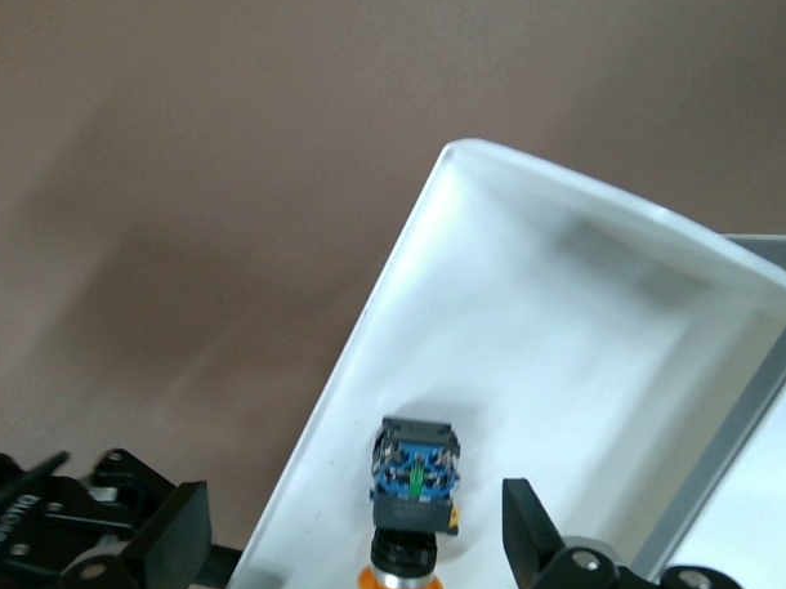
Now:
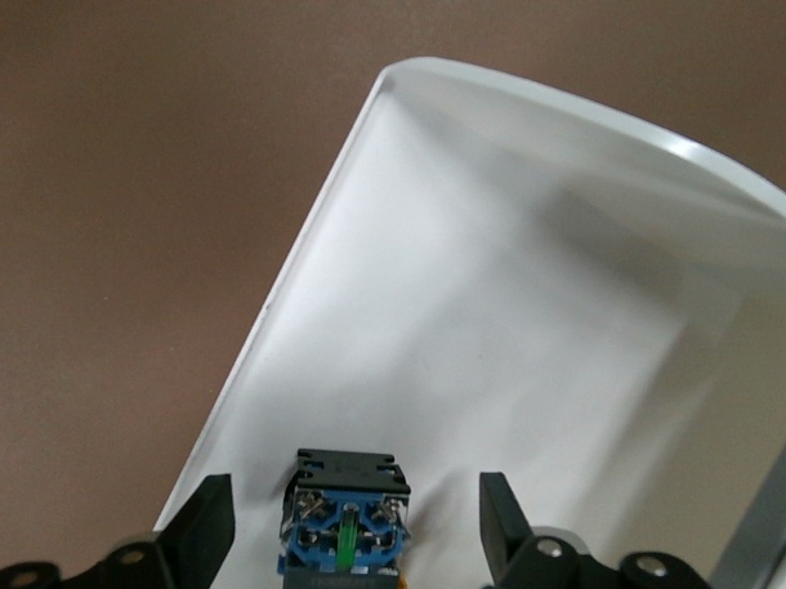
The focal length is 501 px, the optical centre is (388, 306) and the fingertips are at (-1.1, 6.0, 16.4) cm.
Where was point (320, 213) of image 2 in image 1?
[401, 247]
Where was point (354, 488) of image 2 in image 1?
[421, 443]
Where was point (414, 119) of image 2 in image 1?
[469, 176]
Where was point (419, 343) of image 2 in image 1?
[474, 339]
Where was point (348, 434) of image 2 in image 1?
[421, 407]
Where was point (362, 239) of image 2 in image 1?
[432, 268]
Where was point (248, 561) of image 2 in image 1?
[349, 488]
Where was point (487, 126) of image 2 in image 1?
[524, 184]
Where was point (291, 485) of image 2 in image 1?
[379, 440]
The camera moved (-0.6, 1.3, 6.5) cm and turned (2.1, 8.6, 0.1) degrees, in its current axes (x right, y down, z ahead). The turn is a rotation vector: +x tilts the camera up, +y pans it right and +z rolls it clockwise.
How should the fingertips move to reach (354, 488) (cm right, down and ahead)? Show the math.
Same point in image 1: (421, 443)
Lens distortion: small
Corrected for the turn = (421, 443) rotated by (-2.1, -8.6, -0.1) degrees = (346, 463)
Disparity in y = 463 − 488 = -25 px
Pixels from centre = 463 − 306 = 157 px
Depth = (focal length × move down − pixels from centre × move ahead) ÷ disparity = (501 × 1.3 − 157 × 6.5) ÷ (-25) = (651.3 − 1020.5) ÷ (-25) = -369.2 ÷ (-25) = 14.8 cm
Right of the camera = (x − centre x) × depth ÷ focal length = (354 − 388) × 14.8 ÷ 501 = -1.0 cm
Down from the camera = (y − centre y) × depth ÷ focal length = (488 − 306) × 14.8 ÷ 501 = 5.4 cm
Offset = (right, down, depth) − fingertips = (-1.0, 5.4, 14.8) − (-1.1, 6.0, 16.4) = (0.1, -0.6, -1.6) cm
If I closed now, would that point be between the fingertips? yes
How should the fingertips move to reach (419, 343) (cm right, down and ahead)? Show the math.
Same point in image 1: (474, 339)
Lens distortion: small
Corrected for the turn = (474, 339) rotated by (-2.1, -8.6, -0.1) degrees = (398, 357)
Disparity in x = 398 − 419 = -21 px
Pixels from centre = 398 − 388 = 10 px
Depth = (focal length × move right − pixels from centre × move ahead) ÷ disparity = (501 × (-0.6) − 10 × 6.5) ÷ (-21) = (-300.6 − 65) ÷ (-21) = -365.6 ÷ (-21) = 17.4 cm
Right of the camera = (x − centre x) × depth ÷ focal length = (419 − 388) × 17.4 ÷ 501 = 1.1 cm
Down from the camera = (y − centre y) × depth ÷ focal length = (343 − 306) × 17.4 ÷ 501 = 1.3 cm
Offset = (right, down, depth) − fingertips = (1.1, 1.3, 17.4) − (-1.1, 6.0, 16.4) = (2.2, -4.7, 1.0) cm
If I closed now, would that point be between the fingertips? no
